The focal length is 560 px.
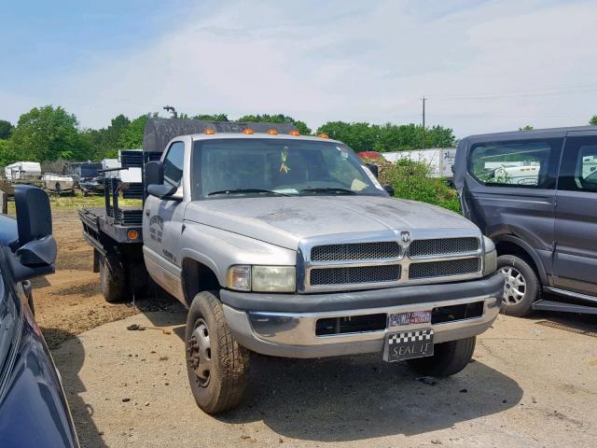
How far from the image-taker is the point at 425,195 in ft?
41.0

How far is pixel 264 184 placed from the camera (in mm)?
4688

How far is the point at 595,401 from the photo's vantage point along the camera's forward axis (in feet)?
14.1

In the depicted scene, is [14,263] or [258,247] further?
[258,247]

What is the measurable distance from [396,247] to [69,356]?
3.34m

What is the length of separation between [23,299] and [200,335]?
1378 millimetres

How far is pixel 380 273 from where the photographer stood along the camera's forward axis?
351cm

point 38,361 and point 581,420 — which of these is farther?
point 581,420

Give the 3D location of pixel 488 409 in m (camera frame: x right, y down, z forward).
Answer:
(1.38, 1.35, 4.10)

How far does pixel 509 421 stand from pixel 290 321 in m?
1.84

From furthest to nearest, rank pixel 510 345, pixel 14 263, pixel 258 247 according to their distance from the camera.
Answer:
pixel 510 345 > pixel 258 247 > pixel 14 263

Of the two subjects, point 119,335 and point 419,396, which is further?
point 119,335

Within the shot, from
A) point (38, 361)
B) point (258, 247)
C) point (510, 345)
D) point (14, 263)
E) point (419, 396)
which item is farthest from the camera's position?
point (510, 345)

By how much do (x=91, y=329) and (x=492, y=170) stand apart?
5.05 meters

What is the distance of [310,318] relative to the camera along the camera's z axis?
10.6 ft

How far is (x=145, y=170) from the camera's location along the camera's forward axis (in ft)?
15.9

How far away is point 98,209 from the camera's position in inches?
328

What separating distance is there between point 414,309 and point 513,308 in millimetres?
3593

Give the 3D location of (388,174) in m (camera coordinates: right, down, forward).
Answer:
(2.25, -1.25, 14.12)

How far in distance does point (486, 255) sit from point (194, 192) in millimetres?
2300

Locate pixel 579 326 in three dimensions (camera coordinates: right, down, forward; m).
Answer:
(3.17, 1.15, 6.36)

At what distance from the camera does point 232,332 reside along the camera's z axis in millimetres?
3482

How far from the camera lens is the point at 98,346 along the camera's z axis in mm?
5441
